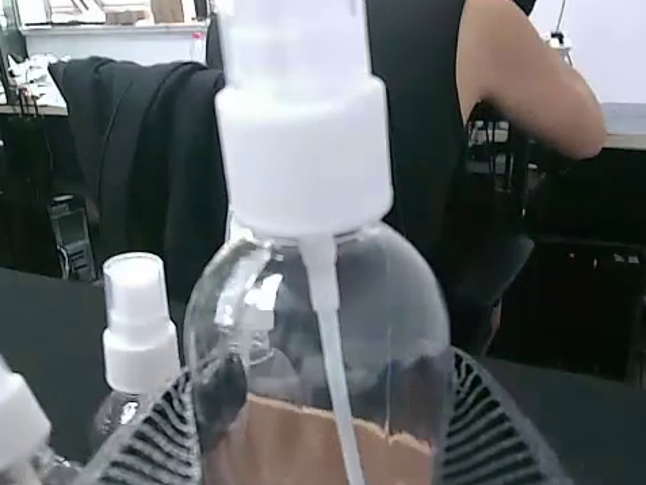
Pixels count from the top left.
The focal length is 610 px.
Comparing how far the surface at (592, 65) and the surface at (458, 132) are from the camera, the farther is the surface at (592, 65).
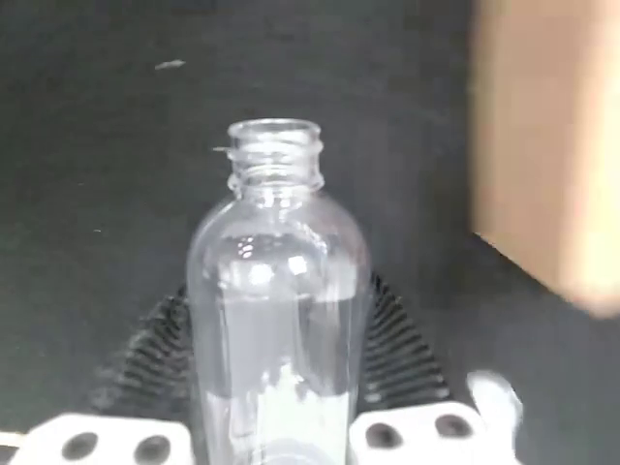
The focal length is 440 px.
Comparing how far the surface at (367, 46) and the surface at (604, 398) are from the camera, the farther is the surface at (604, 398).
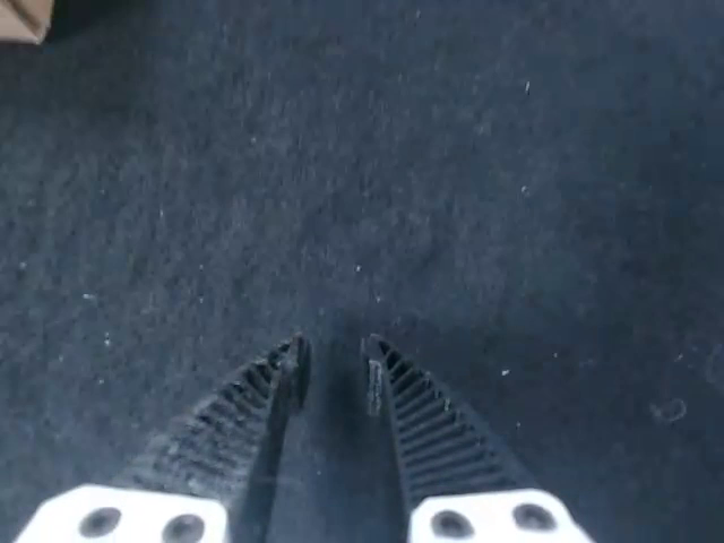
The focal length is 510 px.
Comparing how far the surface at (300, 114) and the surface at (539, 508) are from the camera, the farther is the surface at (300, 114).
